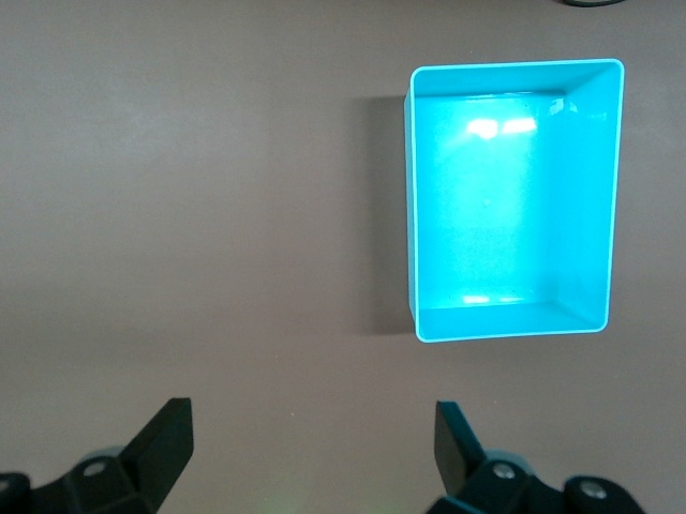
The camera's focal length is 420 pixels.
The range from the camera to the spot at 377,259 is 24 in.
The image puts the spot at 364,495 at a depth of 26 in.
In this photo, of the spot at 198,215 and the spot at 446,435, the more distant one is the spot at 198,215.
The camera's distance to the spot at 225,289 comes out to 24 in.
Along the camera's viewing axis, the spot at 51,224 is 23 in out.
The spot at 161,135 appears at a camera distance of 22 in.
